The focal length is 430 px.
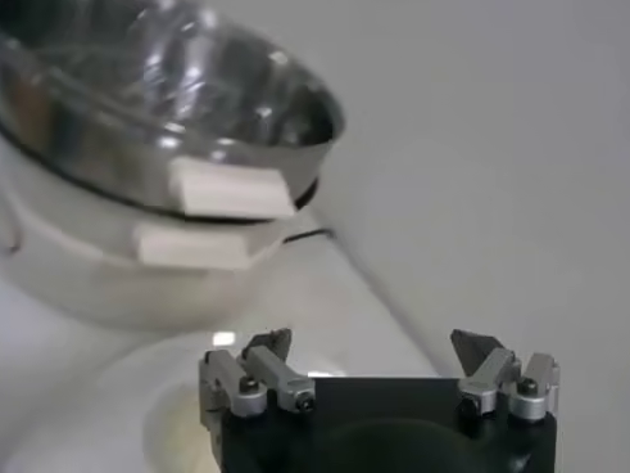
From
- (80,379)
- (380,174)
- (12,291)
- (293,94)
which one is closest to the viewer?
(80,379)

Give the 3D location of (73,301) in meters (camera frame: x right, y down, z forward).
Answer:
(-0.212, 0.057, 0.394)

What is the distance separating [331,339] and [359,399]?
1.055ft

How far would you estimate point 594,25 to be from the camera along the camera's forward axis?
381 mm

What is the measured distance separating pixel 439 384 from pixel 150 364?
0.267 meters

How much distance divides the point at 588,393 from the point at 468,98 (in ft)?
1.149

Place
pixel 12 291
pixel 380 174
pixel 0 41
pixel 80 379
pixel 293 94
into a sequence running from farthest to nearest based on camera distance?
pixel 380 174
pixel 293 94
pixel 12 291
pixel 80 379
pixel 0 41

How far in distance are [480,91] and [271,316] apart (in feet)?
1.137

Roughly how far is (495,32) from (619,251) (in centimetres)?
26.9

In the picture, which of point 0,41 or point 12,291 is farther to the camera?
point 12,291

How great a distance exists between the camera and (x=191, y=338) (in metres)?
0.383

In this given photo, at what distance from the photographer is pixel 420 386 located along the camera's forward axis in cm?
16.0

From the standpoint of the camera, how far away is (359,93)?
24.42 inches

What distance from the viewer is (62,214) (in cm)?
34.3

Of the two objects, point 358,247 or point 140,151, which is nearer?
point 140,151

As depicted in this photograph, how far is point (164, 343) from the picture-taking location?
0.367 m

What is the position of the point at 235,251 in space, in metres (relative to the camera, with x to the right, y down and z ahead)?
(-0.061, 0.012, 0.342)

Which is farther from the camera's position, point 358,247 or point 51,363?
point 358,247

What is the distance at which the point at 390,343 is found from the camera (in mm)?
499

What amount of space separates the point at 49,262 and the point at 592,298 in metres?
0.507

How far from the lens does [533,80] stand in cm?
42.9

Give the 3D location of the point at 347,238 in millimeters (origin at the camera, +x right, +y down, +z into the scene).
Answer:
(50, 3, 637)

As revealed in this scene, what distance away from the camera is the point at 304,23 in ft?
2.334
